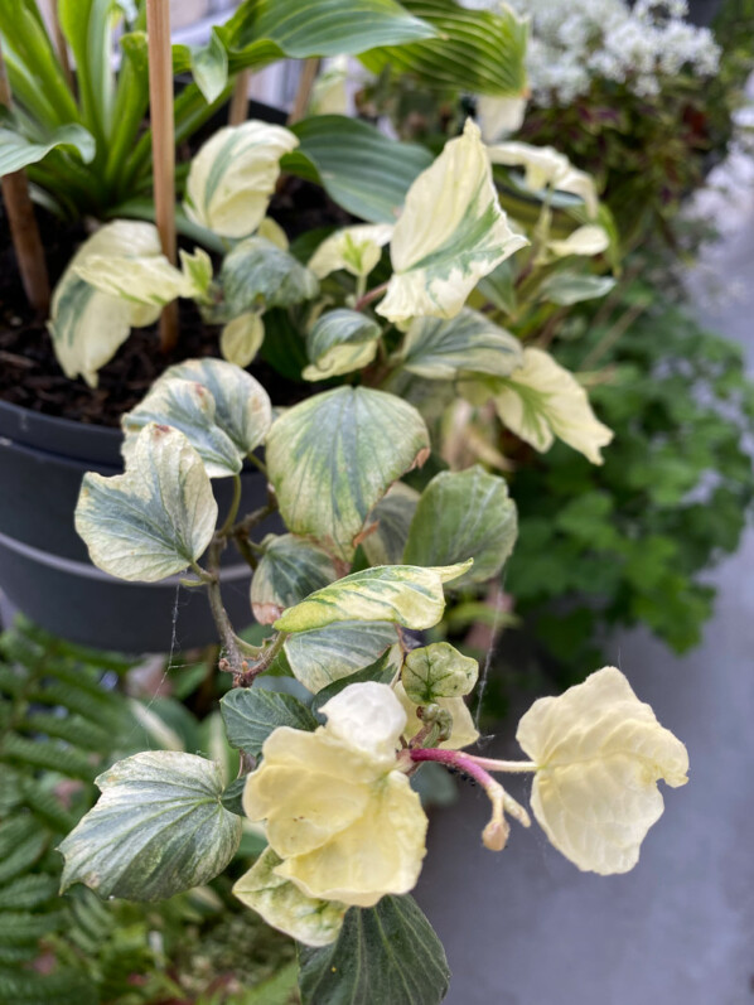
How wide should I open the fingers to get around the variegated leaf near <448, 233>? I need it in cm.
5.5 cm, roughly.

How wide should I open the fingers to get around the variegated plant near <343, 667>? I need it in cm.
25.6 cm, roughly.

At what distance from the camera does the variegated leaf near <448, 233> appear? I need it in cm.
Its depth is about 63.8 cm.

